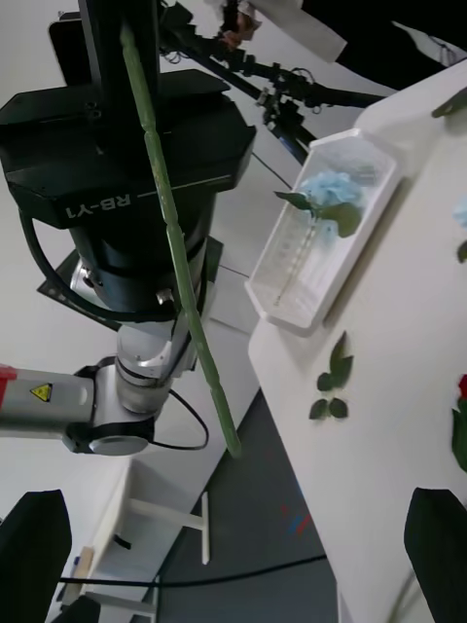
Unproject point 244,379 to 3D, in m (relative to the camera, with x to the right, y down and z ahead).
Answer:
(0.120, 0.491, 2.840)

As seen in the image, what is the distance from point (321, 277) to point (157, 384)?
49.9 centimetres

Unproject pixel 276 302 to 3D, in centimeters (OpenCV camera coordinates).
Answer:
(11.0, -2.4, 87.4)

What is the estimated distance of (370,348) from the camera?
1.882 ft

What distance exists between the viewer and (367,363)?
1.851ft

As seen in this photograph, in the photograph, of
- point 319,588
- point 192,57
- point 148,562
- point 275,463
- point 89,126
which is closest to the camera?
point 89,126

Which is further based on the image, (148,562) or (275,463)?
(148,562)

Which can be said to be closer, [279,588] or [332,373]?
[332,373]

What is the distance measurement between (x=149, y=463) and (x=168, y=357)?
294.1cm

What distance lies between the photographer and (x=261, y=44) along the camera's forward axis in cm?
209.3

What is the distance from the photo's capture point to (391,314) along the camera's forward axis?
0.556 meters

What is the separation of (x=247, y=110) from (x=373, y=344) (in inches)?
79.19

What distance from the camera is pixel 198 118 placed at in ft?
0.621

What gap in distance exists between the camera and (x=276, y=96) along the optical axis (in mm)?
1170

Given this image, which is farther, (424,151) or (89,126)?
(424,151)

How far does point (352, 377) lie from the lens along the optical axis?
0.585 metres

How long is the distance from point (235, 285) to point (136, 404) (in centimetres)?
212.2

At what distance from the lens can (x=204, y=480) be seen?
10.326ft

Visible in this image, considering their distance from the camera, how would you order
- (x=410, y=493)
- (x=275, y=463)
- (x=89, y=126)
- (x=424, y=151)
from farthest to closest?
(x=275, y=463) → (x=424, y=151) → (x=410, y=493) → (x=89, y=126)

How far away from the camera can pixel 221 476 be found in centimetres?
304.1

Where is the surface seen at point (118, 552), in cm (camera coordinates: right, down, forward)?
(-93.6, 203.3, 321.2)

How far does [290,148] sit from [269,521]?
1.944 metres

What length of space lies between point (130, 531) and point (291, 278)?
3.080 metres
